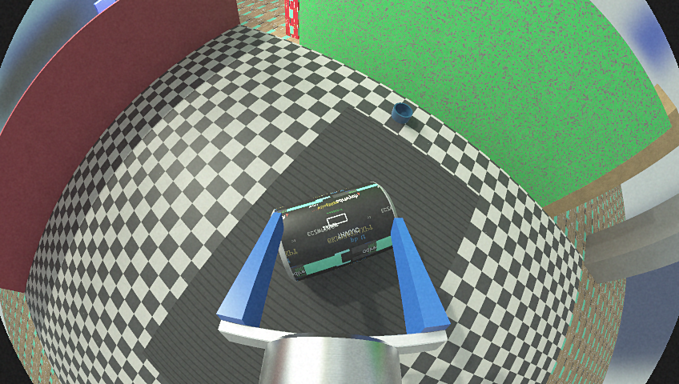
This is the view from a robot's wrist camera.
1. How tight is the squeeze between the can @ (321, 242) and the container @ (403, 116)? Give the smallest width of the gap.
14.2 centimetres
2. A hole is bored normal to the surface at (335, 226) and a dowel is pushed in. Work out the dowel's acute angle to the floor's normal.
6 degrees
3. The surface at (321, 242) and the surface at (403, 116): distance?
23.5 centimetres
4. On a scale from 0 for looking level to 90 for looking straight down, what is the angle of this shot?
67 degrees
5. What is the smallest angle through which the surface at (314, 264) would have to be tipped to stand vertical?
41 degrees
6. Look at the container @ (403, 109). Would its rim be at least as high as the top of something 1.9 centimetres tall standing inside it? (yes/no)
no
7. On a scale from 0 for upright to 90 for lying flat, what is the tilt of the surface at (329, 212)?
74 degrees
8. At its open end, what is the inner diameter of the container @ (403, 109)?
2.7 centimetres
